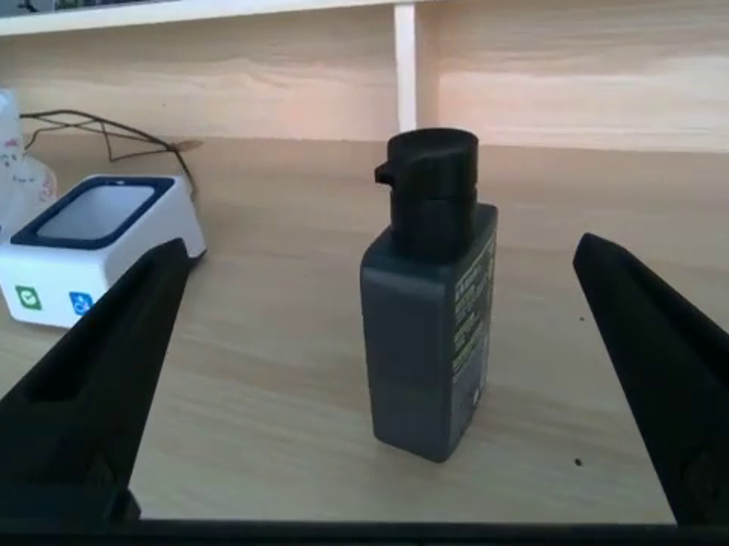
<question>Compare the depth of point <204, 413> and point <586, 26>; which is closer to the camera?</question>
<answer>Point <204, 413>.</answer>
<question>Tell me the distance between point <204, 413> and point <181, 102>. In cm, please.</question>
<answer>Around 54.3 cm.</answer>
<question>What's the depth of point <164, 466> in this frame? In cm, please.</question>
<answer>Around 22.7 cm.</answer>
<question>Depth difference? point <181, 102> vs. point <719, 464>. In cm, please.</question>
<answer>Around 59.1 cm.</answer>
